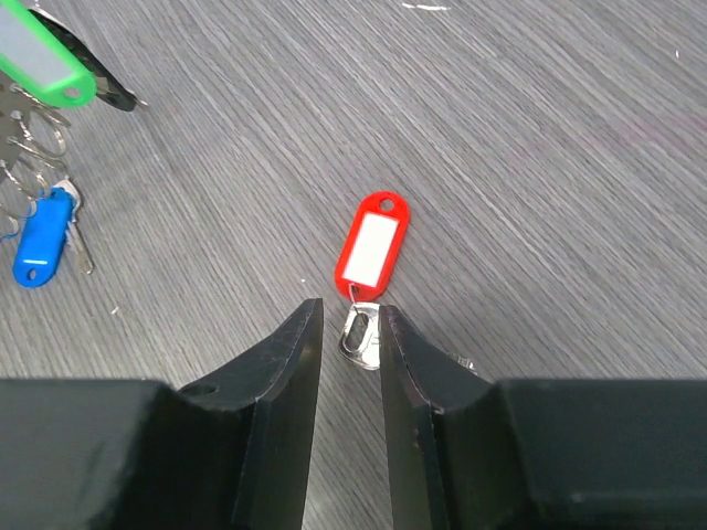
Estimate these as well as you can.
Question: From the camera's view, would pushing the red tag at pixel (377, 234) on its right side make it slide toward the blue key at pixel (40, 248)?
Options: no | yes
Answer: yes

Question: From the camera's perspective, is 'to the right of the blue key at pixel (40, 248)' a wrong description of where the red tag at pixel (377, 234) is?
Options: no | yes
Answer: no

Question: Would rotating the camera to the right push the green key at pixel (35, 60) further from the centre of view?
Options: no | yes
Answer: yes

Question: If this photo were flipped top to bottom, which half would the green key at pixel (35, 60) appear in, left or right?
Options: left | right
Answer: left

